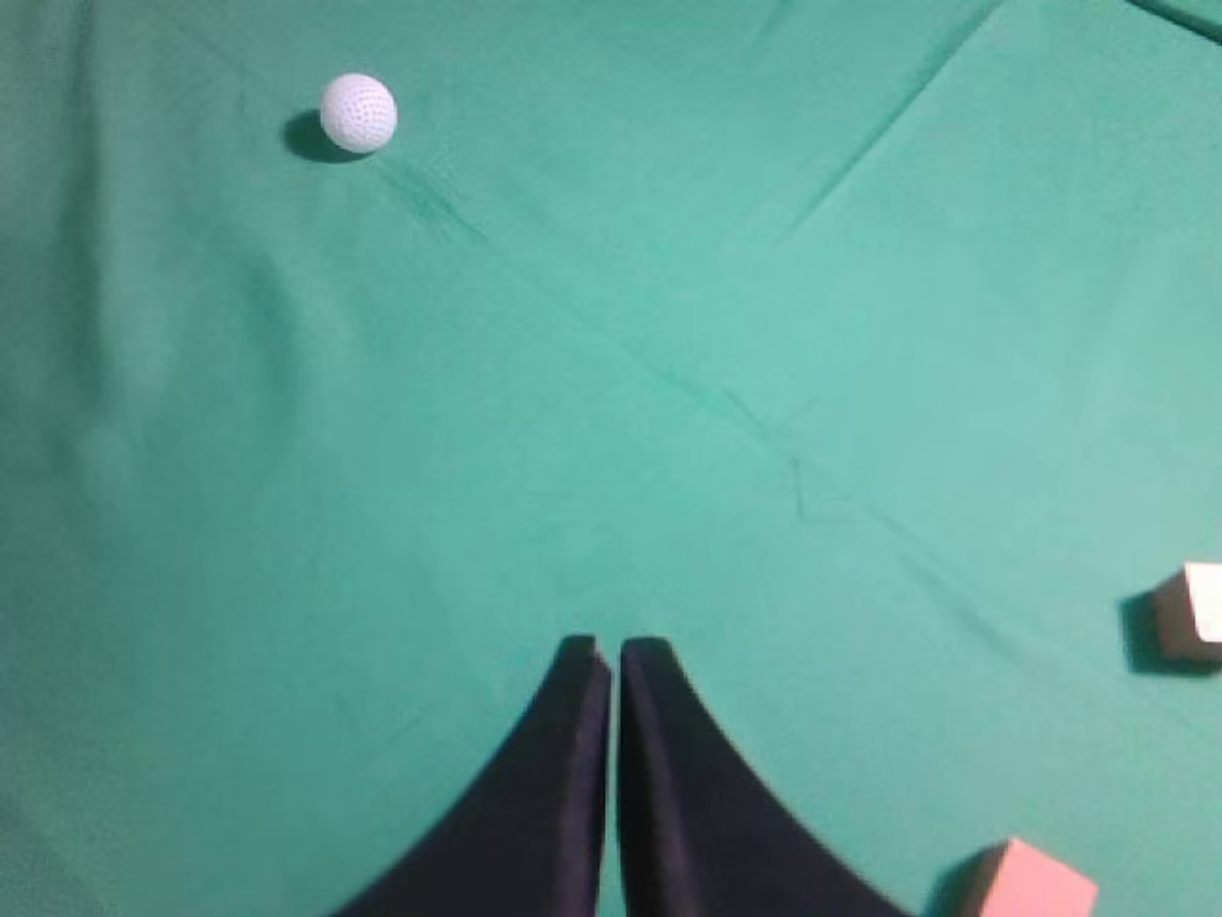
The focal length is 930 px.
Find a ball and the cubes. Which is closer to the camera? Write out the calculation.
Ball: pixel (356, 111), depth ≈ 50.1 cm
Cubes: pixel (1028, 885), depth ≈ 31.9 cm
Compare the depths: 31.9 < 50.1
Closer: cubes
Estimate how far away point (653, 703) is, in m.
0.095
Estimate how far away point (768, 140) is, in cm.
53.2
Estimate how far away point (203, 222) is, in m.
0.513
